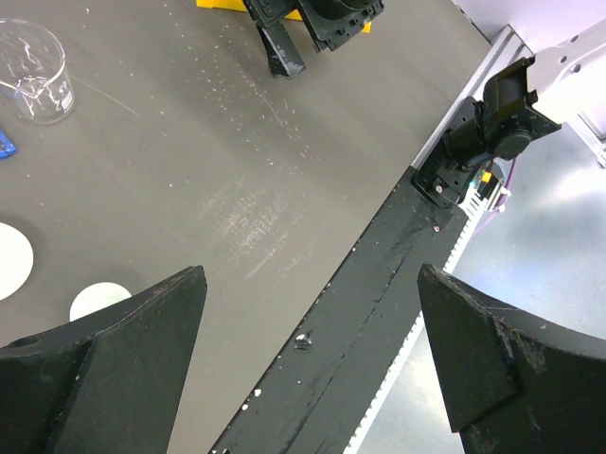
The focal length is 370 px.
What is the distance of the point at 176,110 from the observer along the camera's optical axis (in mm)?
386

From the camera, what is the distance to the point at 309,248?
1.351 feet

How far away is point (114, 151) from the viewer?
352 mm

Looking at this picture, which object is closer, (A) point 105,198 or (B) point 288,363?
(A) point 105,198

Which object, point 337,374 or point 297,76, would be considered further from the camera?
point 297,76

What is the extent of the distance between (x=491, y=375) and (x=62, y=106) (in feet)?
1.241

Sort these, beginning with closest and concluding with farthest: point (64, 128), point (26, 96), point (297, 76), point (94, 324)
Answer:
point (94, 324) < point (26, 96) < point (64, 128) < point (297, 76)

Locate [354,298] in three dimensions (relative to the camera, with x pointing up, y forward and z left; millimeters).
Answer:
(-80, 418, -53)

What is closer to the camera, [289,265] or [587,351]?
[587,351]

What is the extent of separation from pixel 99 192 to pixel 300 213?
0.658 feet

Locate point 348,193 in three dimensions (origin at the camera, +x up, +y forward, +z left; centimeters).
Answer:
(4.1, 44.8, -5.0)

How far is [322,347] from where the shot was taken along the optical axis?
0.390m

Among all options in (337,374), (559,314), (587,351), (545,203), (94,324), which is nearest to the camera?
(587,351)

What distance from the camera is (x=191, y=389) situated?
335 mm

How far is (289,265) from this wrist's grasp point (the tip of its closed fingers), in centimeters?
25.1

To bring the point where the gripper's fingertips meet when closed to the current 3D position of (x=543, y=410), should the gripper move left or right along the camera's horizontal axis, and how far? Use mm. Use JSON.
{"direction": "right", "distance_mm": 43}

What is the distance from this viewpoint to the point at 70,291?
31.4cm

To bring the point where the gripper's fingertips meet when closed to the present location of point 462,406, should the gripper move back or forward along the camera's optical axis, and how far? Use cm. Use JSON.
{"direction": "back", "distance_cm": 4.4}

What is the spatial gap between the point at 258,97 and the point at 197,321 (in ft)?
1.124

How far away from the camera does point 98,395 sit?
0.250ft

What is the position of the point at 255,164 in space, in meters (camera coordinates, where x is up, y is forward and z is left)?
(0.070, 0.408, 0.058)

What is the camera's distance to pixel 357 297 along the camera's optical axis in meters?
0.419

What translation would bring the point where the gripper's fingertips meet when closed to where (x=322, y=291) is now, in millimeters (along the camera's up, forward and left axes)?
(-51, 258, -15)

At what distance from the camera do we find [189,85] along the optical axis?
15.65 inches

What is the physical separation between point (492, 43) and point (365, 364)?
0.588m

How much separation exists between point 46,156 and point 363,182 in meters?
0.331

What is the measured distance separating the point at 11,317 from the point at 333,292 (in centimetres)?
29.1
